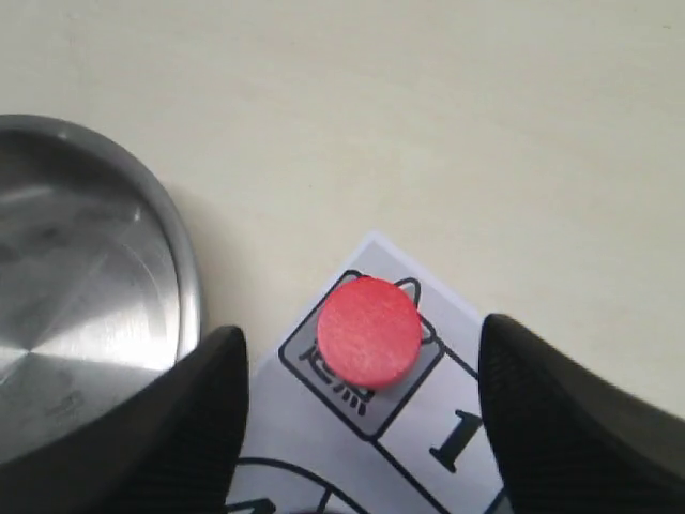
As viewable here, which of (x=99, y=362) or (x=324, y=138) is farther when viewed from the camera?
(x=324, y=138)

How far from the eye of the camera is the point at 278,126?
25.5 centimetres

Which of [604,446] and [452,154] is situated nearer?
[604,446]

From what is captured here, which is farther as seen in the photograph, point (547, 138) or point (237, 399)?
point (547, 138)

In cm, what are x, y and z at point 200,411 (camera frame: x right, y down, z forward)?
(-2.4, 3.0, 8.9)

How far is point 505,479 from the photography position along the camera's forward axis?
10.5 cm

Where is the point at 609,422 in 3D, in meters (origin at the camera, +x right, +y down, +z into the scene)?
(0.036, 0.025, 0.072)

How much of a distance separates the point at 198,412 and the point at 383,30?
0.227m

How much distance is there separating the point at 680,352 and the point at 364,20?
0.206 meters

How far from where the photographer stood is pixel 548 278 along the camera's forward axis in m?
0.221

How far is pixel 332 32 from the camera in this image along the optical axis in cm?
26.9

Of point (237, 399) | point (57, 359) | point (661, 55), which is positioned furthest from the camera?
point (661, 55)

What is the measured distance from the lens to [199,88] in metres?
0.266

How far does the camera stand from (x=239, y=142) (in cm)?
25.4

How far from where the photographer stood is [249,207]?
24.3cm

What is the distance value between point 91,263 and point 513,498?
0.203 m

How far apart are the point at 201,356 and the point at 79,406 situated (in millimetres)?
154

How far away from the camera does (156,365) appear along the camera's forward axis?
223 millimetres

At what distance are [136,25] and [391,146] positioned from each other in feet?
0.502

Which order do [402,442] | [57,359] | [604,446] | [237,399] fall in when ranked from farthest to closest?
[57,359] > [402,442] > [237,399] > [604,446]

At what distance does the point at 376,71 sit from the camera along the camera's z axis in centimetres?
26.0

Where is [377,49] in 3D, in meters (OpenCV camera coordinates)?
(0.018, -0.092, 0.264)

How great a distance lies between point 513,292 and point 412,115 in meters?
0.094
